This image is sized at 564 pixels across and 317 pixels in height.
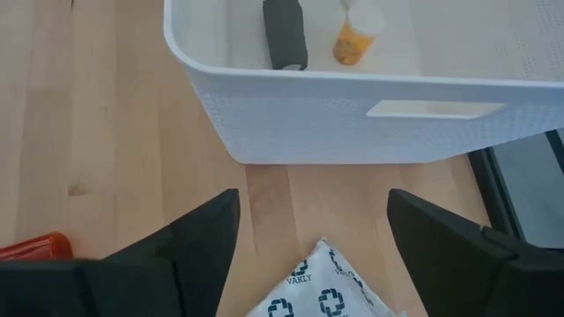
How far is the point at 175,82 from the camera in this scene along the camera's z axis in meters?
0.342

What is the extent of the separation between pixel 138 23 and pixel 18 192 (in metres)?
0.234

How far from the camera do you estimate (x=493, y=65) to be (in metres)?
0.290

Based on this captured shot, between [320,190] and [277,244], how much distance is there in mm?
79

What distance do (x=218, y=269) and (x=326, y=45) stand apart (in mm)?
356

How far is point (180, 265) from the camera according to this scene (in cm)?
6.5

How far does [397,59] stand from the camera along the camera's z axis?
0.392 meters

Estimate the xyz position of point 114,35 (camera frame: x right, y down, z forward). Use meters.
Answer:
(-0.206, -0.152, 0.347)

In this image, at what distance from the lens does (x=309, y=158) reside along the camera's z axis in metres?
0.299

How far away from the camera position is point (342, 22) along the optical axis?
0.396 metres

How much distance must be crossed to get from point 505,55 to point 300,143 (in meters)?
0.229

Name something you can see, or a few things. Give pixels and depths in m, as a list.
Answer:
- white cap [367,16]: 0.335 m

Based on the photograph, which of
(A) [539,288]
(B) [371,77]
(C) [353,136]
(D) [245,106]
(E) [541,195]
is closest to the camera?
(A) [539,288]

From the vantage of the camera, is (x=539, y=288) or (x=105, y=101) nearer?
(x=539, y=288)

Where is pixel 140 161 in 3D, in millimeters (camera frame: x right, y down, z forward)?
(-154, 3, 309)

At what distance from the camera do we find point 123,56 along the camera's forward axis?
0.341 meters

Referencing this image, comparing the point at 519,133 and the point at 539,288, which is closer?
the point at 539,288

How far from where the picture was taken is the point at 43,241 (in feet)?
0.855
